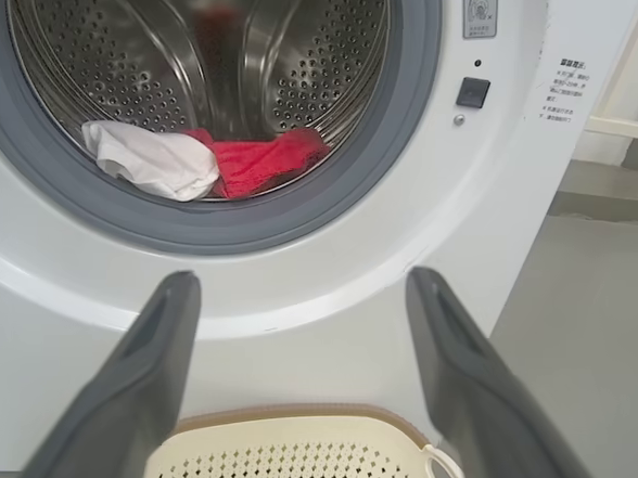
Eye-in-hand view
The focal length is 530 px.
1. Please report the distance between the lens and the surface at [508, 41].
Roughly 16.0 in.
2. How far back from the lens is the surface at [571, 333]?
Its depth is about 40.3 in.
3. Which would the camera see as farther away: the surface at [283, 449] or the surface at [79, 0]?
The surface at [79, 0] sits farther back.
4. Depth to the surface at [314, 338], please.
Roughly 20.2 in.
